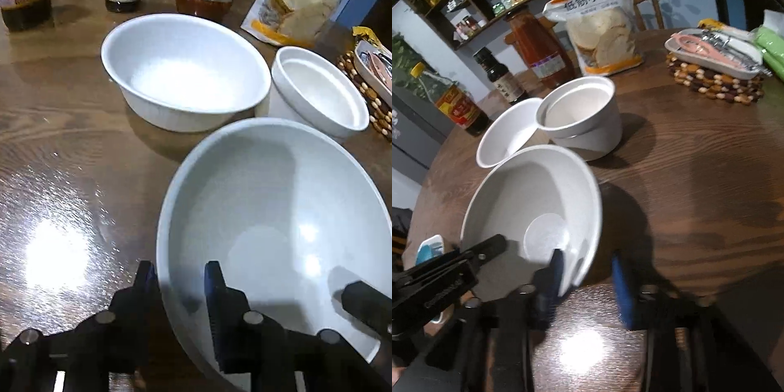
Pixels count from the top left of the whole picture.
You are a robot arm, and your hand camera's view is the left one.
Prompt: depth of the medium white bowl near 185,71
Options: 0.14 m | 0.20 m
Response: 0.20 m

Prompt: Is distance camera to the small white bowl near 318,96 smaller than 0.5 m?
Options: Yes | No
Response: Yes

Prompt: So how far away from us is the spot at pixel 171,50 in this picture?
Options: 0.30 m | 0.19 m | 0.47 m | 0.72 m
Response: 0.19 m

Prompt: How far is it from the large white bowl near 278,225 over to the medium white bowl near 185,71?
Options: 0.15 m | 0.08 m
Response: 0.15 m

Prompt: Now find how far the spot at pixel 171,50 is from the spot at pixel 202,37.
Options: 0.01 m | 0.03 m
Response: 0.03 m

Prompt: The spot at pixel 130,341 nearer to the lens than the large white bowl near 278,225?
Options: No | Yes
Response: Yes

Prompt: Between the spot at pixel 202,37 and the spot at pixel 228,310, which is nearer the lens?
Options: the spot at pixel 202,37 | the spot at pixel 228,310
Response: the spot at pixel 228,310

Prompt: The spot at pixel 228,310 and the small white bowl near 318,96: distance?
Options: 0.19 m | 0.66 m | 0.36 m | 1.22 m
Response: 0.19 m

